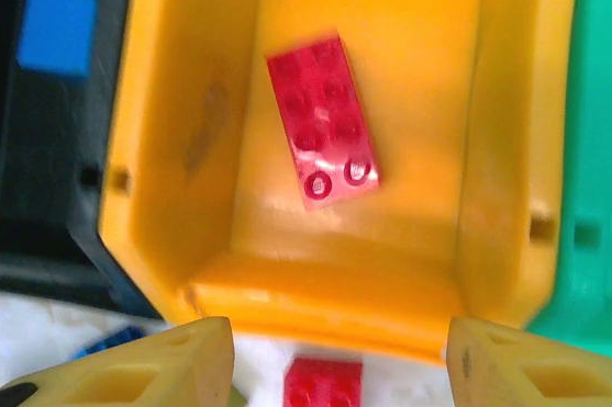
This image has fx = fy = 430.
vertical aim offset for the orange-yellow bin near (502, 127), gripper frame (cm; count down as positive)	-3
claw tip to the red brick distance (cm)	10
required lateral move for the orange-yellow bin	right
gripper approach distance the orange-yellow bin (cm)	6
